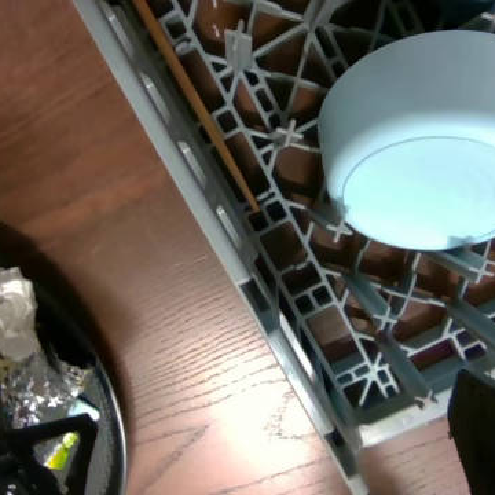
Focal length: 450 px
Is the white bowl at 442,112 more or less of a hazard to an arm working on the right side of the view than to one on the left? more
If this photo were cut into a left photo and a right photo, which one, left or right, would the white bowl at 442,112 mostly be missing from? left
